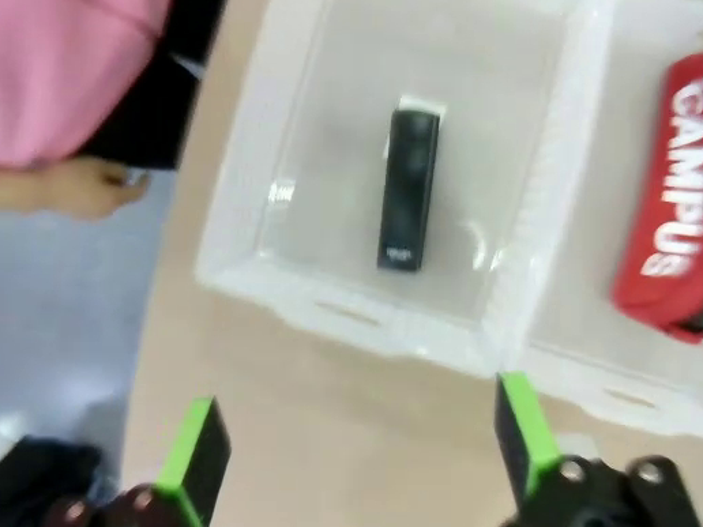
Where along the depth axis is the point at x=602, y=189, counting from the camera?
13.6 inches

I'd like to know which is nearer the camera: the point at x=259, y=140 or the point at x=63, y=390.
the point at x=259, y=140

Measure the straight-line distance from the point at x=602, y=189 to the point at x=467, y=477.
10.2 inches

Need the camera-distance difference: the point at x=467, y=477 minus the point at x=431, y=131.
2.9 inches

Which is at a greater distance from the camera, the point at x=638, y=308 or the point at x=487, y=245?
the point at x=487, y=245

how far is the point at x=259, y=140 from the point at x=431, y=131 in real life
4.8 inches

